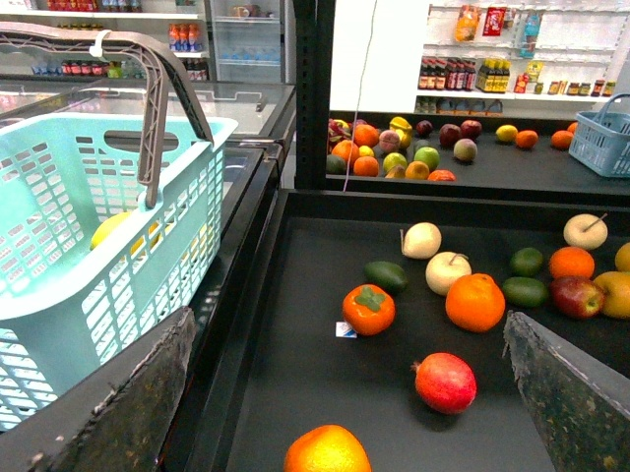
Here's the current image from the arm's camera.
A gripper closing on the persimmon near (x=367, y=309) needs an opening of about 87 millimetres.
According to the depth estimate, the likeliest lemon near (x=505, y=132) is 1631 millimetres from the camera.
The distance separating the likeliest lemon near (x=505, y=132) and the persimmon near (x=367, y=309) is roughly 1349 millimetres.
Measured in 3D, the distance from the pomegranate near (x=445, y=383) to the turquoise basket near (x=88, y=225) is 550 millimetres.
